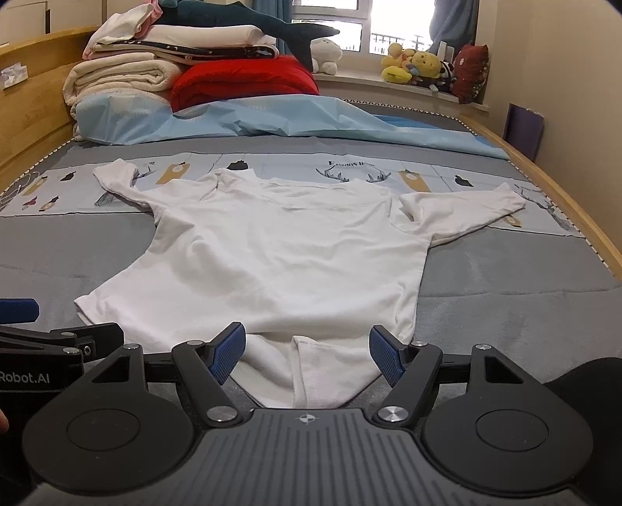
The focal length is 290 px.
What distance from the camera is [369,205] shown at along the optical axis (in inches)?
22.26

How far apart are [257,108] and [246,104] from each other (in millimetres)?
44

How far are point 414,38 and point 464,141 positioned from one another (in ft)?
4.77

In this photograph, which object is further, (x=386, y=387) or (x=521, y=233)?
(x=521, y=233)

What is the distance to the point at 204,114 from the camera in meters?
0.92

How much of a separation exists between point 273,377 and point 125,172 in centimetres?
72.6

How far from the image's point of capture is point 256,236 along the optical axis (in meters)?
0.47

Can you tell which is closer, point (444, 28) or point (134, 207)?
point (134, 207)

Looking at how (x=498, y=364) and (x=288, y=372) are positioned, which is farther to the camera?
(x=288, y=372)

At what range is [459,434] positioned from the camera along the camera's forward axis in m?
0.05

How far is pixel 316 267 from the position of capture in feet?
1.40

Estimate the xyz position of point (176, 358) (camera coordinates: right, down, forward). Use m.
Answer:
(-0.041, 0.030, 0.081)

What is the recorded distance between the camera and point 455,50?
4.617 ft

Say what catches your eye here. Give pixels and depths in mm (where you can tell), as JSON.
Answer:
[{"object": "wooden bed rail", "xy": [575, 210]}, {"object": "red quilt", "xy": [241, 80], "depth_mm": 856}, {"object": "light blue sheet", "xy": [272, 117], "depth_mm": 893}]

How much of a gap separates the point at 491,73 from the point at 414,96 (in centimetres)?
50.2

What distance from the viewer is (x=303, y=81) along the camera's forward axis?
90.6 cm

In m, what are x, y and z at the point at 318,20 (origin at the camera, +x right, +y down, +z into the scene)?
(0.079, -1.869, 1.682)

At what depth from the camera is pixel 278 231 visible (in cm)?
48.8
